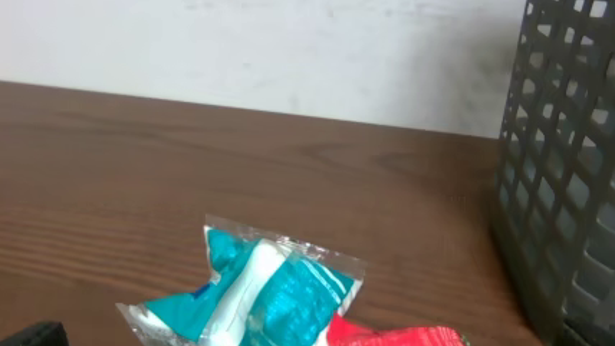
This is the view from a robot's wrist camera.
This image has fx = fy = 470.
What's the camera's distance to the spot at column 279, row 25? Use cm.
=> It's 56.6 cm away.
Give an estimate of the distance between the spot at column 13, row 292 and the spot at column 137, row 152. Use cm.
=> ~21.1 cm
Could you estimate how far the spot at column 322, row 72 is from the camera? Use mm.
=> I'd say 590 mm.
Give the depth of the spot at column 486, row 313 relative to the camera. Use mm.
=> Roughly 340 mm from the viewpoint.
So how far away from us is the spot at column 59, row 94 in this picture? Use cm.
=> Maybe 60.8 cm.
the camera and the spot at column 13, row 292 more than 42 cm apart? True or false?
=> false
